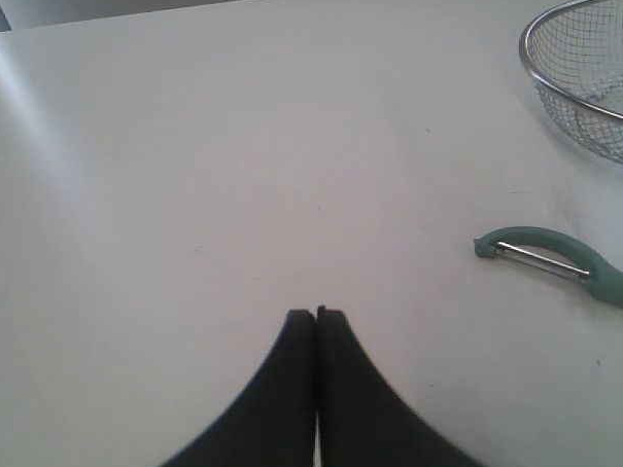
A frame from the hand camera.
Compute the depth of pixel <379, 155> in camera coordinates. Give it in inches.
15.3
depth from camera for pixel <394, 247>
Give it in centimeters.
31.9
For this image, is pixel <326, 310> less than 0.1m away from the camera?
no
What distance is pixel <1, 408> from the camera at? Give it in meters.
0.261
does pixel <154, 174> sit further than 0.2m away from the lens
yes
